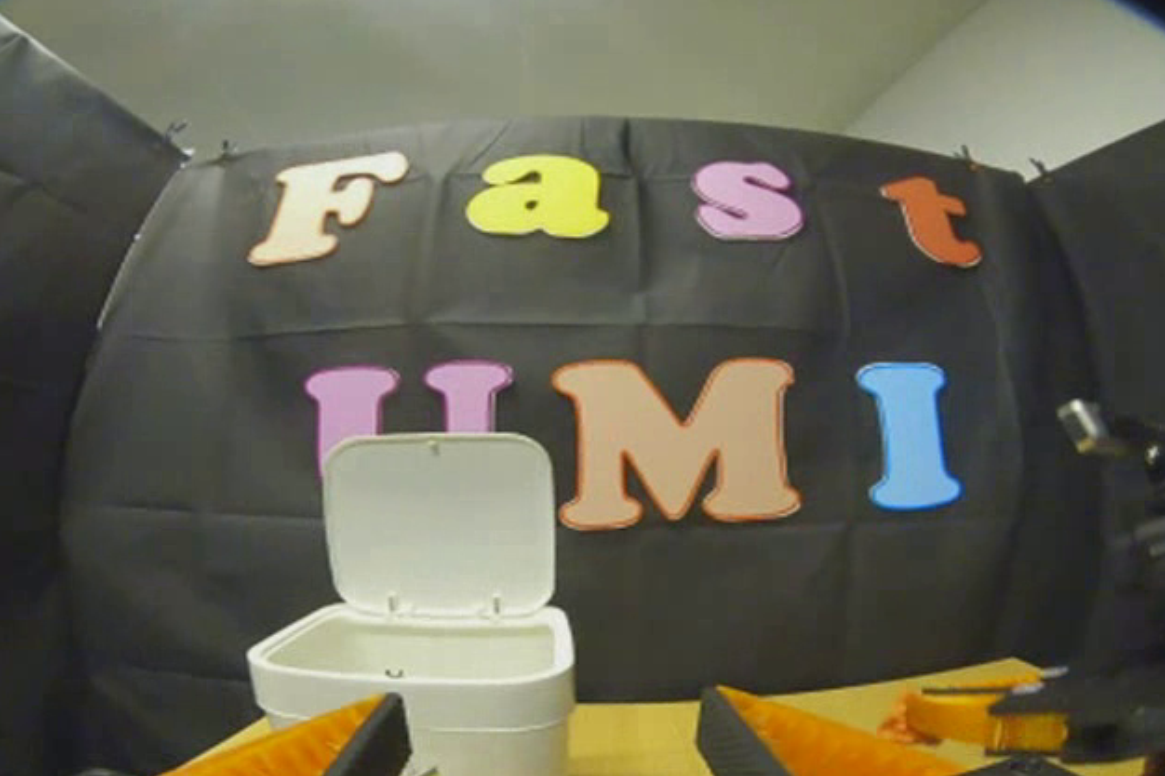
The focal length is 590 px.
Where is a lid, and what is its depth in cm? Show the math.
Position in the image: (438, 495)
Endpoints: (326, 525), (553, 525)
Size in the image = 553 - 326 = 227 px
Physical size ≈ 20.0 cm
Depth = focal length * physical size / size in the image = 590 * 20.0 / 227 = 52.0 cm
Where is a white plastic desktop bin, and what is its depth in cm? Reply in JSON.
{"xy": [445, 635], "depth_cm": 49.7}
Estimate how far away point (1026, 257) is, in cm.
78.6
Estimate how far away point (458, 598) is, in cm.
50.1
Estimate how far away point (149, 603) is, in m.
0.82
